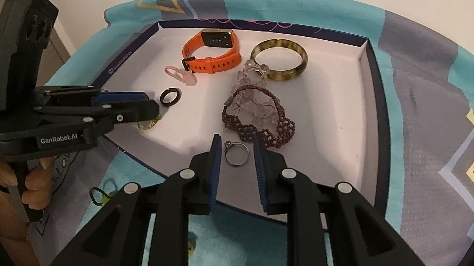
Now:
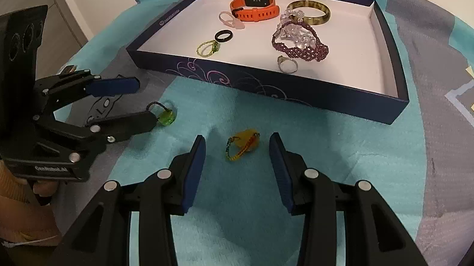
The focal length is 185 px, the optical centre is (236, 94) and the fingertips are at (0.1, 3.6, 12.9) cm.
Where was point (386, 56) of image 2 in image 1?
[372, 127]
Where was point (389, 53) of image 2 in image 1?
[378, 121]
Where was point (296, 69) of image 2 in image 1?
[247, 162]
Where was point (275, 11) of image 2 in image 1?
[235, 60]
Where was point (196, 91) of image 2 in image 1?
[137, 174]
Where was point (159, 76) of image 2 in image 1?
[105, 144]
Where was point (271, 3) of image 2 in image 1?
[233, 47]
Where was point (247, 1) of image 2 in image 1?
[205, 41]
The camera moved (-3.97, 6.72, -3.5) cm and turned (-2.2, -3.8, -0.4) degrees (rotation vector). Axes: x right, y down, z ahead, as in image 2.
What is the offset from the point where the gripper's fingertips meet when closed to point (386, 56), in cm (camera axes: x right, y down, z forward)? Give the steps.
Match in image 1: (372, 127)
Lens distortion: too large to triangulate
Depth by eye: about 14.2 cm
Right of the camera: about 15.4 cm
Down from the camera: about -3.9 cm
Offset = (right, down, depth) - fingertips = (15.4, -3.9, 14.2) - (0.1, 3.6, 12.9) = (15.3, -7.5, 1.3) cm
Between the fingers? no
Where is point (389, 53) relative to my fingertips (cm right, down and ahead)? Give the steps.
Match in image 1: (378, 121)
Lens distortion: too large to triangulate
Depth by eye: about 13.3 cm
Right of the camera: about 15.1 cm
Down from the camera: about -4.0 cm
Offset = (right, down, depth) - fingertips = (15.1, -4.0, 13.3) - (0.1, 3.6, 12.9) = (15.0, -7.6, 0.4) cm
Between the fingers? no
